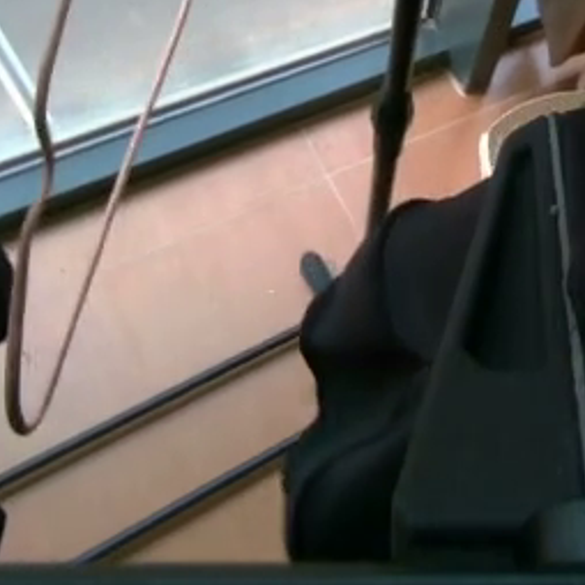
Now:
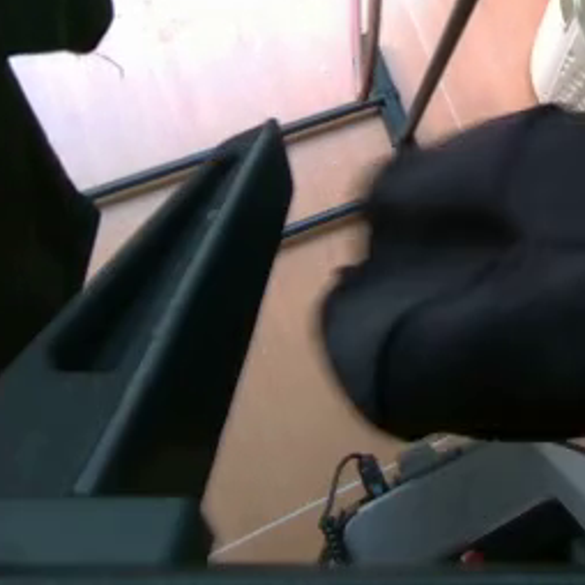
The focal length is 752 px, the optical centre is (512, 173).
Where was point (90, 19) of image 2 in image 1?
out of view
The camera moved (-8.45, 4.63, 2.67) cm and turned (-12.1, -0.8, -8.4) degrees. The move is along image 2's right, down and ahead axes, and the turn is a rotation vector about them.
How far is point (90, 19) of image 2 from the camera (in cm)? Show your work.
Same point in image 1: out of view, so can't triangulate
Depth ≈ 61.2 cm
